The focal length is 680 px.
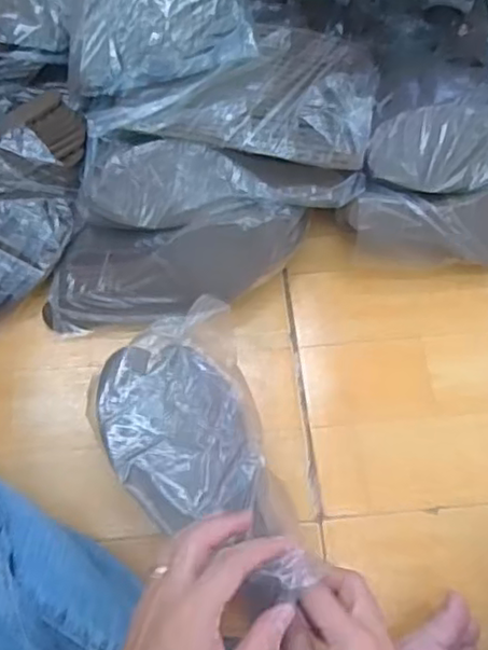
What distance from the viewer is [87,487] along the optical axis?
0.65 metres

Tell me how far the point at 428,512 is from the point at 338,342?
17.4 centimetres

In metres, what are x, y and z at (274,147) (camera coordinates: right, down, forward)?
(0.026, -0.154, 0.585)

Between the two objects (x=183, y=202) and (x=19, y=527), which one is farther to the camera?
(x=183, y=202)

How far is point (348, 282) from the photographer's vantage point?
71.4 centimetres

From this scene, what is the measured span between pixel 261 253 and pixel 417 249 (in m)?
0.16

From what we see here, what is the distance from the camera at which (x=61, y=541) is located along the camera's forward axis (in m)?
0.53

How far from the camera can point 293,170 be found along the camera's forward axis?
626mm

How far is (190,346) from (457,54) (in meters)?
0.46

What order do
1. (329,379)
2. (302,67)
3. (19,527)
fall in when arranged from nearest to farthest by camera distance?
(19,527) < (302,67) < (329,379)

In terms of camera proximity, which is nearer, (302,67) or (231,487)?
(231,487)

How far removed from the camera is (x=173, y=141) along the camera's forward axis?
24.00 inches

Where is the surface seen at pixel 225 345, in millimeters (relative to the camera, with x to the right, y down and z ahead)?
(-17, 17, 605)

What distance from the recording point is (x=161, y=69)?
1.956 feet

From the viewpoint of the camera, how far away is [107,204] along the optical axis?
2.072 feet

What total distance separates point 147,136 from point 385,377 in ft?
1.06

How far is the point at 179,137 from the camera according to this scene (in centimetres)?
60.7

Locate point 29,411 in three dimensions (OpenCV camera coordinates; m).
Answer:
(-0.207, 0.082, 0.658)

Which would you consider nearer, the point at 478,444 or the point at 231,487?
the point at 231,487

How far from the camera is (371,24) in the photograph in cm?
71.4

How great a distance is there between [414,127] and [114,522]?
46.6 cm

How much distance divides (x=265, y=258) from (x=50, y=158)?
9.44 inches

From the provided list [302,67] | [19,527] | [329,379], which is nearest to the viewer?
[19,527]
